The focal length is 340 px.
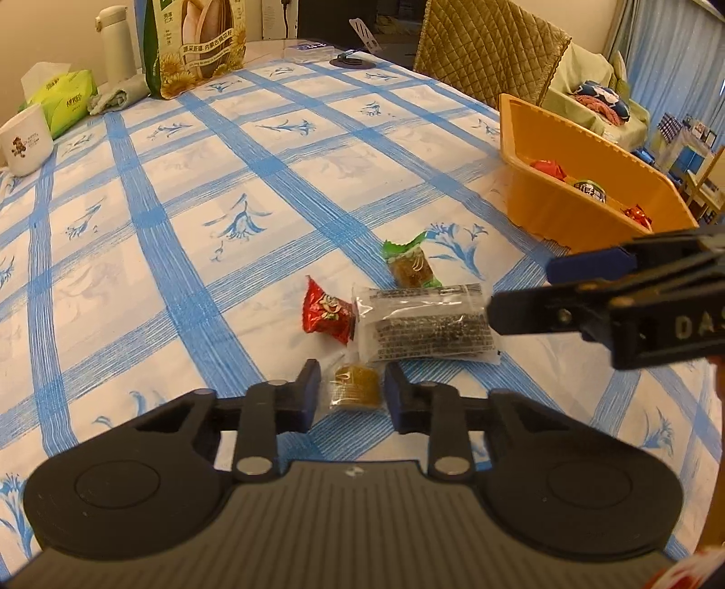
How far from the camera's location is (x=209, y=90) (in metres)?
0.420

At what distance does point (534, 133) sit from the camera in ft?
1.103

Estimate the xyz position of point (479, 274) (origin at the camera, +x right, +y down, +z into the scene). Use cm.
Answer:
(8.7, -0.9, 22.6)

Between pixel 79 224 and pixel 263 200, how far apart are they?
0.589ft

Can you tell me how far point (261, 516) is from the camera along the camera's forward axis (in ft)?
0.149

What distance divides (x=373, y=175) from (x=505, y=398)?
244 millimetres

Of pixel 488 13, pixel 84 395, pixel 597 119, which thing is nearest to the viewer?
pixel 84 395

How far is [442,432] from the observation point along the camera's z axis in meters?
0.072

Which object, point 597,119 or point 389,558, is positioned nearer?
point 389,558

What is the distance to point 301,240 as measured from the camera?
23.1 cm

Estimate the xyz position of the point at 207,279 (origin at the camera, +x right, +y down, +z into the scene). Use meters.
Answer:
(-0.095, -0.005, 0.204)

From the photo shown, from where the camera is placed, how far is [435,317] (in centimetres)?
17.4

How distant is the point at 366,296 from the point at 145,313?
0.138m

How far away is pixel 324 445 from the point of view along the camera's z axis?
150mm

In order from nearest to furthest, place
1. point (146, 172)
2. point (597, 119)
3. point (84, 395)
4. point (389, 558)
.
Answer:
point (389, 558), point (84, 395), point (146, 172), point (597, 119)

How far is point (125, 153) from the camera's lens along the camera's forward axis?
11.86 inches

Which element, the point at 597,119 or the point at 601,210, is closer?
the point at 601,210

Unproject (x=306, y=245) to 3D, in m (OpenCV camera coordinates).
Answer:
(-0.033, -0.028, 0.228)

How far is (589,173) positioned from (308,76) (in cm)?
43.9

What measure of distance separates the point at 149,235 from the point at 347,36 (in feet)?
3.372

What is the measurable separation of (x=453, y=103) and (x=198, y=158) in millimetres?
373

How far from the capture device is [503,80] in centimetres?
72.8

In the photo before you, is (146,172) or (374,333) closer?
(374,333)
